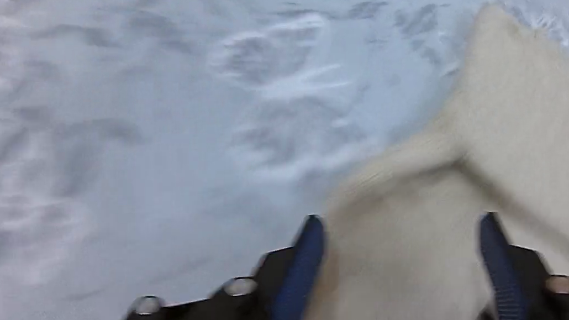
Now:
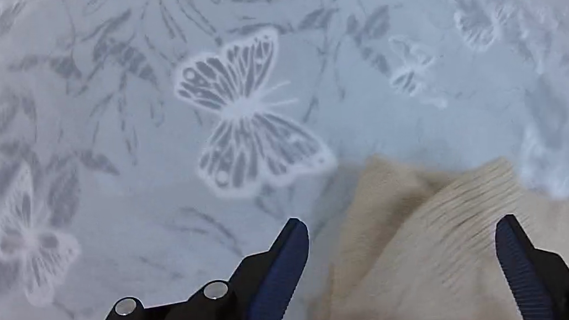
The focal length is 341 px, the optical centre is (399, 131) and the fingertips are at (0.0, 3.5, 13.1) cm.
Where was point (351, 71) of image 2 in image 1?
[402, 60]
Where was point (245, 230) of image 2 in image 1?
[284, 212]
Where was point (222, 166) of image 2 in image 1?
[262, 144]
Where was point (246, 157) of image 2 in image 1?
[289, 137]
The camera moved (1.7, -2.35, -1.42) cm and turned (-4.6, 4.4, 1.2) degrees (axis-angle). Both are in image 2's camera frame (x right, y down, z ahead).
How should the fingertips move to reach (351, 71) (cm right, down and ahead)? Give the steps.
In image 1: (402, 60)
Lens distortion: small
Without the rotation = (402, 60) rotated by (4.6, -4.4, -1.2) degrees = (374, 31)
Shift in y = 31 - 71 = -40 px
Pixels from centre = 31 - 131 = -100 px
Depth = (focal length * move down - pixels from centre * move ahead) / shift = (341 * (-2.35) - (-100) * (-1.42)) / (-40) = (-801.35 - 142) / (-40) = -943.35 / (-40) = 23.6 cm
Right of the camera = (x - centre x) * depth / focal length = (351 - 399) * 23.6 / 341 = -3.3 cm
Down from the camera = (y - centre y) * depth / focal length = (71 - 131) * 23.6 / 341 = -4.2 cm
From the fingertips = (right, down, depth) - fingertips = (-3.3, -4.2, 23.6) - (0.0, 3.5, 13.1) = (-3.3, -7.7, 10.5) cm
If I closed now, would that point be between the fingertips? no
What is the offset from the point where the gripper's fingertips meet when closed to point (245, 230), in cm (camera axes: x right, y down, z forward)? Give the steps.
In image 1: (284, 212)
Lens distortion: too large to triangulate
Depth by eye ~ 15.5 cm
Right of the camera ~ -7.9 cm
Down from the camera ~ 5.0 cm
From the fingertips = (right, down, depth) - fingertips = (-7.9, 5.0, 15.5) - (0.0, 3.5, 13.1) = (-7.9, 1.5, 2.4) cm
If I closed now, would that point be between the fingertips? no
